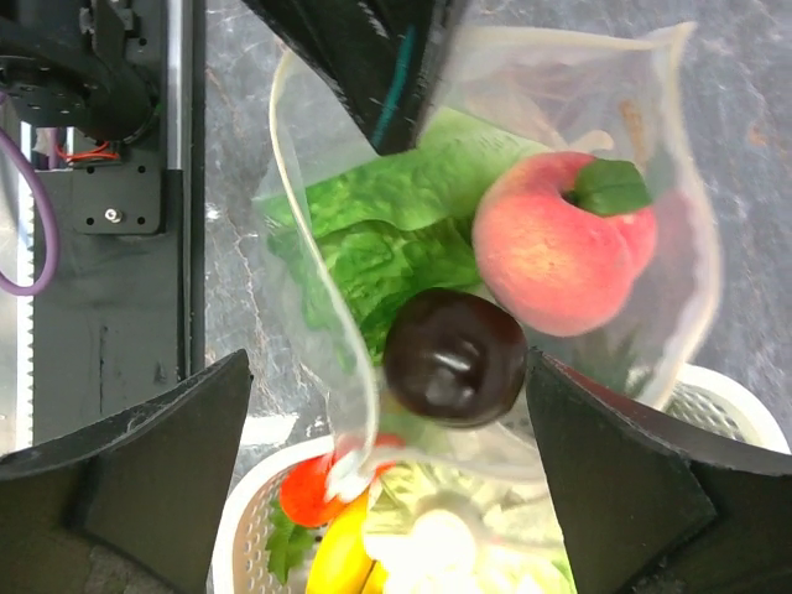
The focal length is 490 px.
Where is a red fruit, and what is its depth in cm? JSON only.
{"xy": [553, 260], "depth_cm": 17.5}
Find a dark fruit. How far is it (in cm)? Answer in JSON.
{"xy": [454, 355], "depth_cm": 19.5}
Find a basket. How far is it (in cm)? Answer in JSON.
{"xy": [710, 401], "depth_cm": 30.5}
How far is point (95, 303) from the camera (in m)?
0.378
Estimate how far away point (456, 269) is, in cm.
22.2
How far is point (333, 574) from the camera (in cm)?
29.6
